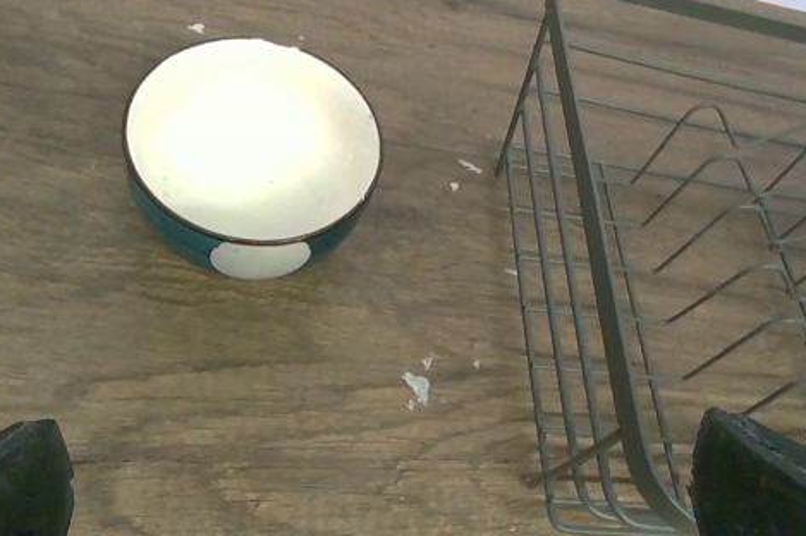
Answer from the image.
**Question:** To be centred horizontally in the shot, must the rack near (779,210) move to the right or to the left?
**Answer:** left

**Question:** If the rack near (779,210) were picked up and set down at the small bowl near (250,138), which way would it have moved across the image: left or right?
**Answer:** left

